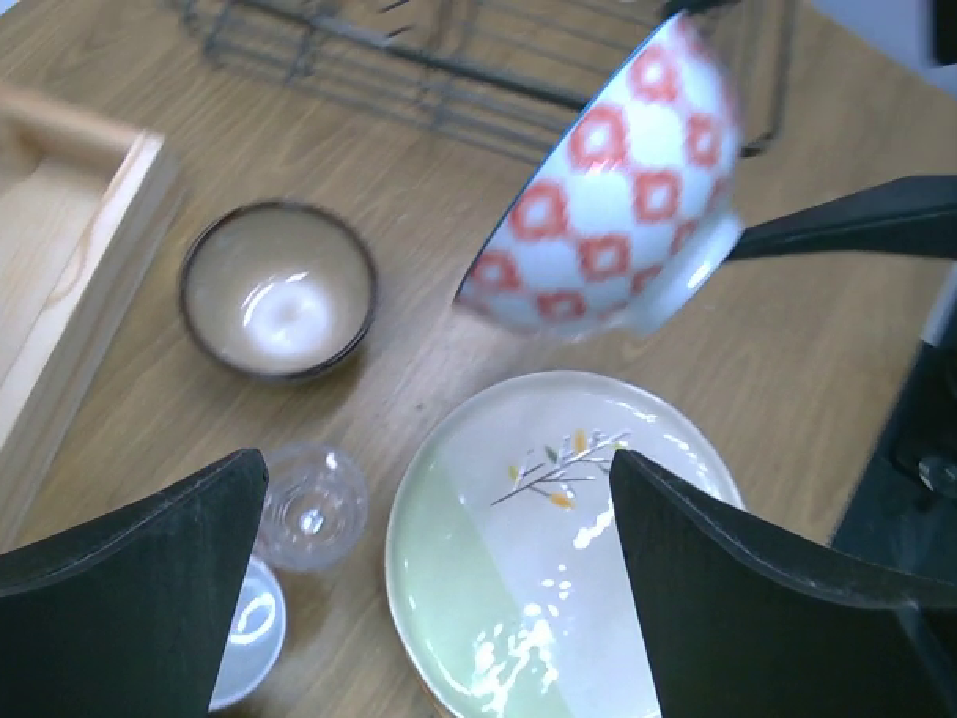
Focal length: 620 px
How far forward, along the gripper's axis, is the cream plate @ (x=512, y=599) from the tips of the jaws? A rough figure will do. 0.05 m.
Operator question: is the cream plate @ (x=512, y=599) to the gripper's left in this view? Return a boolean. False
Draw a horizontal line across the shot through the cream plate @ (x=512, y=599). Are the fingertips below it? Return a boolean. False.
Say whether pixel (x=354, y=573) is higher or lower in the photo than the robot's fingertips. Lower.
